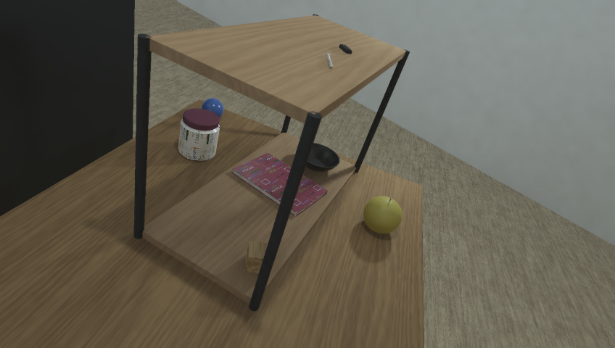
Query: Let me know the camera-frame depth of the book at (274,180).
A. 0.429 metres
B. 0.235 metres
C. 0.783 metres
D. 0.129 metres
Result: C
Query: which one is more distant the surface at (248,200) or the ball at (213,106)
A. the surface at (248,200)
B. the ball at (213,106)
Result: B
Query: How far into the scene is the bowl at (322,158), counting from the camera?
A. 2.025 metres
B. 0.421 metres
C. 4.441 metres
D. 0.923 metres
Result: D
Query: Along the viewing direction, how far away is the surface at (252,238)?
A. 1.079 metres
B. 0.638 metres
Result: B
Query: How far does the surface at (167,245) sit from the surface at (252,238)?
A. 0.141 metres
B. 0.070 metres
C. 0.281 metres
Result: A
